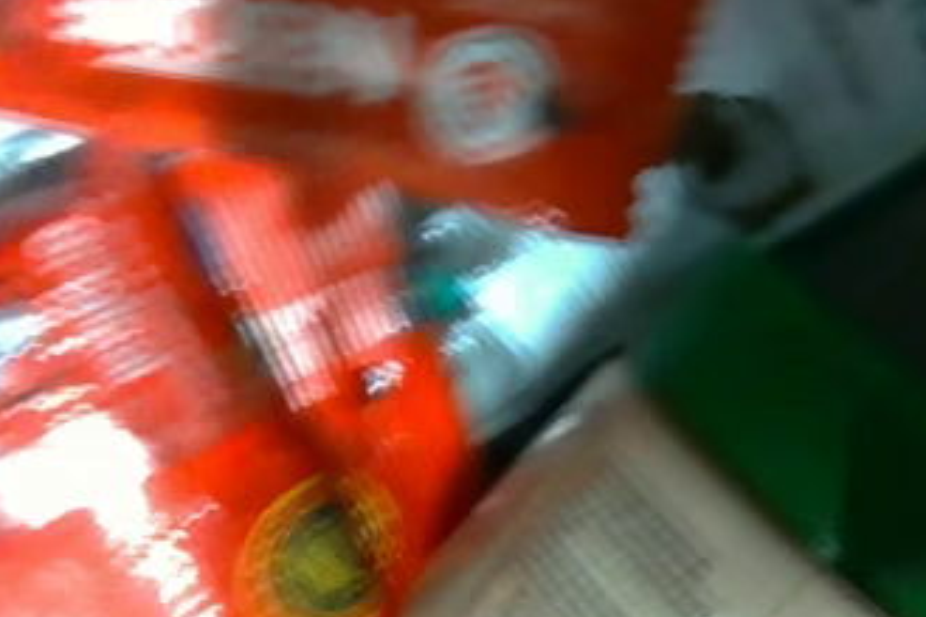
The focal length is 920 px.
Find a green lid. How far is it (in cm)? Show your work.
Location: (817, 426)
Edge pixels: (783, 523), (909, 382)
Apparent size = sqrt((909 - 783)**2 + (523 - 382)**2) = 189 px
True size ~ 2.3 cm
Depth = focal length * true size / apparent size = 920 * 2.3 / 189 = 11.2 cm
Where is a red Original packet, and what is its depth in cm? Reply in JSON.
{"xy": [460, 74], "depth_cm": 10.5}
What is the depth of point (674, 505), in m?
0.117
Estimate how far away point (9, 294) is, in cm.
13.0
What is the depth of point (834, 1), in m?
0.138
